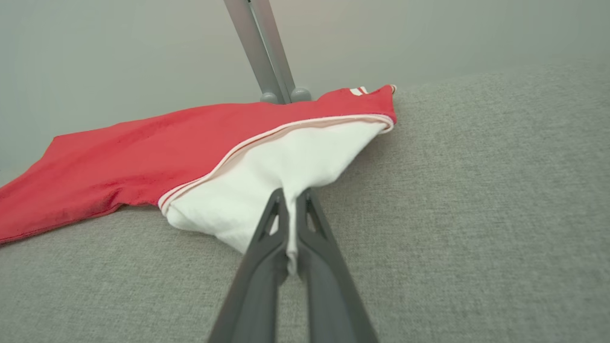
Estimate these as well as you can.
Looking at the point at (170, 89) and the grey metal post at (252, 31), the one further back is the point at (170, 89).
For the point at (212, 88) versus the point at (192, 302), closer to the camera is the point at (192, 302).
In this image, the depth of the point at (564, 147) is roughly 0.174 m.
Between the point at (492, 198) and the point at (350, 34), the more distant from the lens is the point at (350, 34).
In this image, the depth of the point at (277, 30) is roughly 0.524 m.
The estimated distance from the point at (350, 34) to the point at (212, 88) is 0.304 m.
